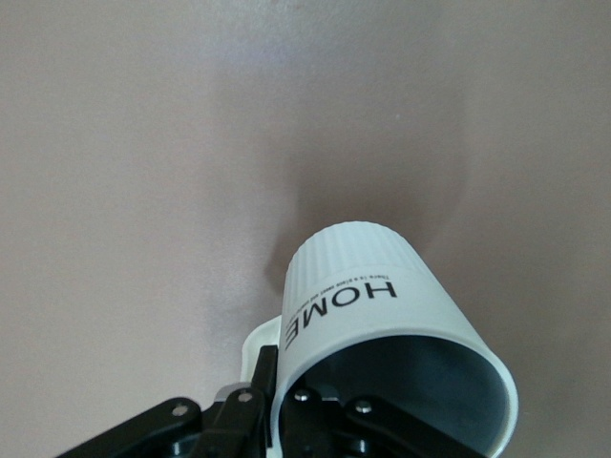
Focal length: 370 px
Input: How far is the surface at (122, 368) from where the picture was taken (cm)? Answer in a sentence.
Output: The surface at (122, 368) appears at a camera distance of 24.8 cm.
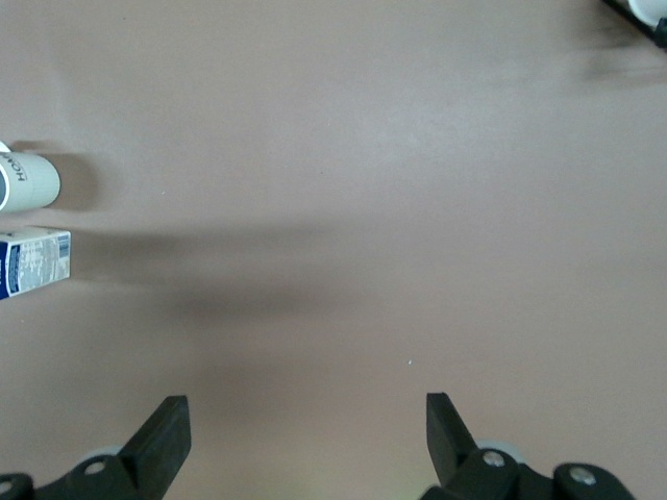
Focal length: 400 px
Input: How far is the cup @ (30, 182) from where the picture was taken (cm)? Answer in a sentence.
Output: The cup @ (30, 182) appears at a camera distance of 51.8 cm.
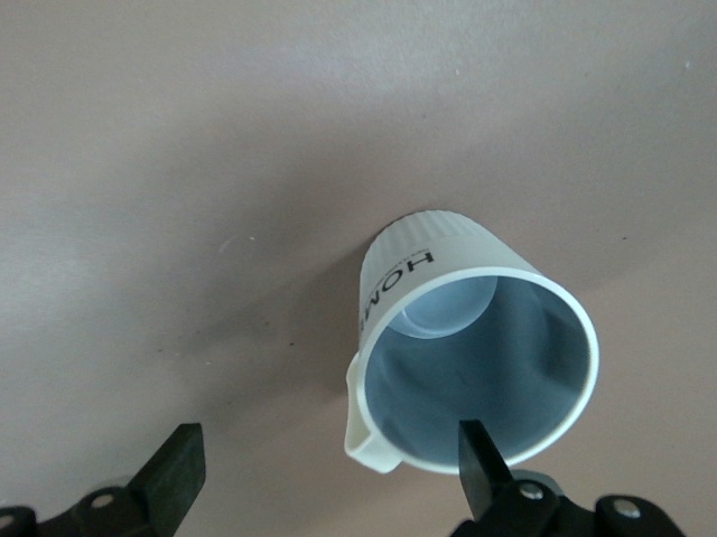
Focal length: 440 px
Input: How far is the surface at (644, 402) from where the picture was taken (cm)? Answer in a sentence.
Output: The surface at (644, 402) appears at a camera distance of 26.5 cm.
